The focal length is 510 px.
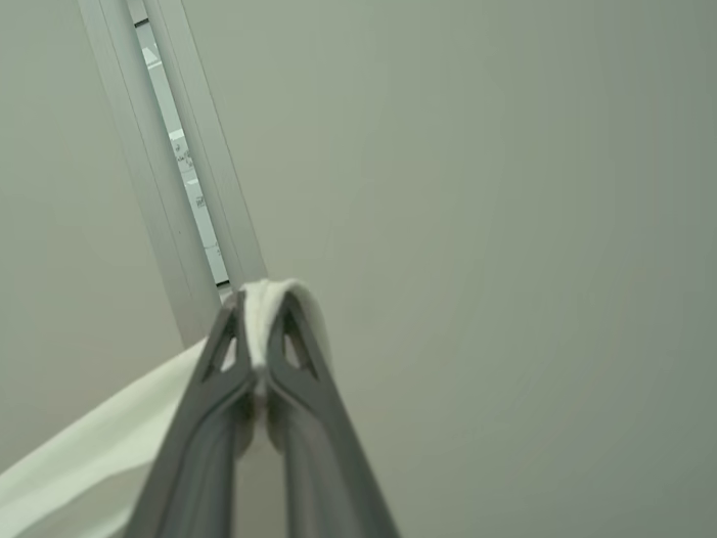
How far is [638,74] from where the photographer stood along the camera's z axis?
407mm

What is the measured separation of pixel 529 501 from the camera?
0.41m

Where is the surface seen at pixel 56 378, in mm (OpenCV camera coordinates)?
(-258, 96, 393)

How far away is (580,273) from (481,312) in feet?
0.24

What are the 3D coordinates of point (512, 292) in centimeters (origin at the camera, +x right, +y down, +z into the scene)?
(11.1, 1.7, 40.7)

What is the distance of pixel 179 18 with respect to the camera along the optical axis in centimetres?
39.7

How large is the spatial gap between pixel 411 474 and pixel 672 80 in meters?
0.34

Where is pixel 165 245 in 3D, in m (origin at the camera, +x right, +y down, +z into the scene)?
(-0.161, -0.019, 0.403)

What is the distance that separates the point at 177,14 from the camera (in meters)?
0.40

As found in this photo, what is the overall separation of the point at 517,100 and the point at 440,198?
90 mm

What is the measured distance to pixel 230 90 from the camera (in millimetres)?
404

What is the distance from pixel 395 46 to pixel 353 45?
3.2 cm

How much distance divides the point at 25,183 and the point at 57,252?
0.07 metres

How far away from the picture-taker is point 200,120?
1.325ft

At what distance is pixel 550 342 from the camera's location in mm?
408

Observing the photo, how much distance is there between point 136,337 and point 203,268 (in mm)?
82

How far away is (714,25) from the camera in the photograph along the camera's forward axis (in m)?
0.41

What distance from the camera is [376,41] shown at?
1.329 feet
